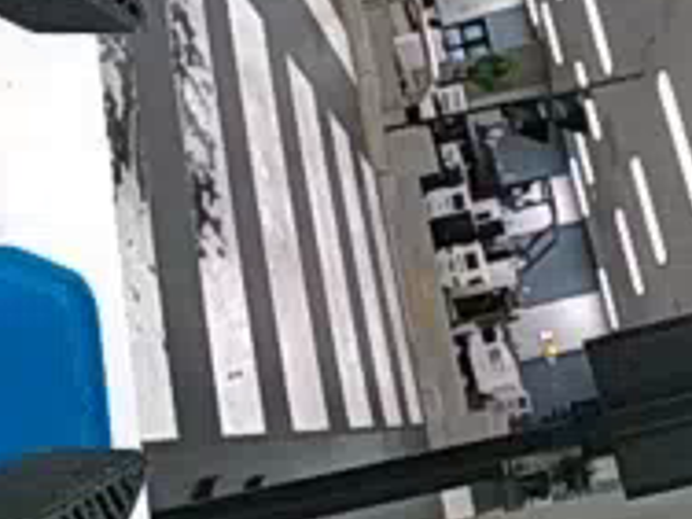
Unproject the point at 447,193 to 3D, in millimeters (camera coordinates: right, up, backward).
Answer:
(1103, 712, -8488)

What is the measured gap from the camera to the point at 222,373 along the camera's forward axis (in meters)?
2.829

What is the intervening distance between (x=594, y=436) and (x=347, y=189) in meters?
4.229

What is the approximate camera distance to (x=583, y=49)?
294.87 inches

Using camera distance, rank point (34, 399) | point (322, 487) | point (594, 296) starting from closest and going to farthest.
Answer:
point (34, 399) → point (322, 487) → point (594, 296)

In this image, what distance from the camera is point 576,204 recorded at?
828.8 cm

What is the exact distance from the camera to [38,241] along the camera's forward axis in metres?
0.571

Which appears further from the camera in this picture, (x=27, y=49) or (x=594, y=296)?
(x=594, y=296)

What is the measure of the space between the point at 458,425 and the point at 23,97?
6991 mm

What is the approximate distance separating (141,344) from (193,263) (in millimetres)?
521

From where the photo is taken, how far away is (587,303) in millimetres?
8190

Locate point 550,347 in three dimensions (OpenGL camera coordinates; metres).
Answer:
(2.157, -0.926, -8.243)

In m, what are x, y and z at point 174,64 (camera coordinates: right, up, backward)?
(-0.624, 0.727, -3.030)

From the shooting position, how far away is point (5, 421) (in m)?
0.450

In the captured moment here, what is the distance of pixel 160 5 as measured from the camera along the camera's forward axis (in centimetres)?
300.0

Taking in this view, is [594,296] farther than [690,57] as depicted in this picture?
Yes

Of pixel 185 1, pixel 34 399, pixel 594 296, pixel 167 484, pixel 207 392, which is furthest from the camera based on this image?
pixel 594 296

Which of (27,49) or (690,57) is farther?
(690,57)

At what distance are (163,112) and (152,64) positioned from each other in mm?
170

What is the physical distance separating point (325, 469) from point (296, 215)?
128.4cm

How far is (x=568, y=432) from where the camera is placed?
1.551 metres

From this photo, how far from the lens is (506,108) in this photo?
23.519 ft

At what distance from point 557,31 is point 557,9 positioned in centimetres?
20.8
